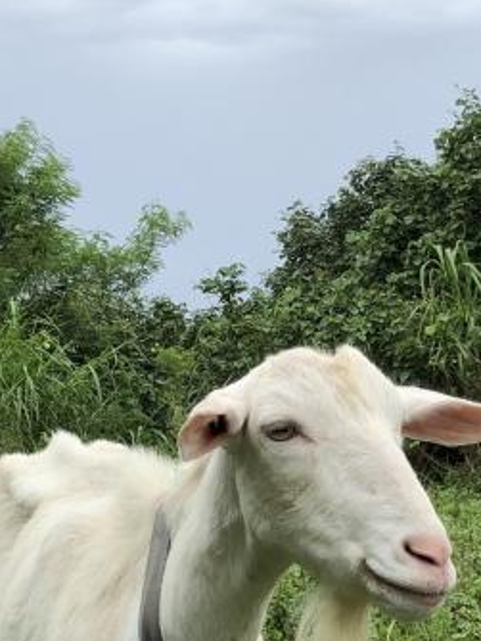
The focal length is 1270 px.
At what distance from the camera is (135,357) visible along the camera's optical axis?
1195 centimetres

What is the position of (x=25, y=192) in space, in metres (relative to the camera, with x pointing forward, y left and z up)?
(13.27, 2.22, 1.31)

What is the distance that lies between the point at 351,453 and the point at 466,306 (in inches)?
306

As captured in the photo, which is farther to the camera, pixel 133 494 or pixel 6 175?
pixel 6 175

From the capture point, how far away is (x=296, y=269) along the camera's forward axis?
43.1 feet

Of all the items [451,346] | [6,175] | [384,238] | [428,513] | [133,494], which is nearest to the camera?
[428,513]

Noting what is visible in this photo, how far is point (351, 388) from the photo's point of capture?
2.03 m

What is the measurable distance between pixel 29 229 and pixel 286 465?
1147 cm

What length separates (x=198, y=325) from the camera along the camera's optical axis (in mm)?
11915

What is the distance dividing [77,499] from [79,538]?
30 centimetres

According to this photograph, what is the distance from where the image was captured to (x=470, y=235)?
34.6 ft

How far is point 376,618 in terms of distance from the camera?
479 cm

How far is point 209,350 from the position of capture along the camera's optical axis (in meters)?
10.6

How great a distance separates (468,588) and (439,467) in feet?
12.0

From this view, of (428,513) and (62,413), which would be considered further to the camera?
(62,413)

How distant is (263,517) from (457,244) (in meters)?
8.51

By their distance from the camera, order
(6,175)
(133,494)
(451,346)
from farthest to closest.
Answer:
(6,175)
(451,346)
(133,494)

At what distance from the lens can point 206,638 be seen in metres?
2.19

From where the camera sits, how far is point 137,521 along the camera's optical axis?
8.65ft

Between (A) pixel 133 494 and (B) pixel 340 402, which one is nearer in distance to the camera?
(B) pixel 340 402

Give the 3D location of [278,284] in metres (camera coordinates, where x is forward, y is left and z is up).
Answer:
(12.61, -0.38, 0.34)

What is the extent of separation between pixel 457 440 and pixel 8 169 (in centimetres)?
1139

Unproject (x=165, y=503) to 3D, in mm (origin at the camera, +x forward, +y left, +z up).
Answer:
(2475, 147, -359)
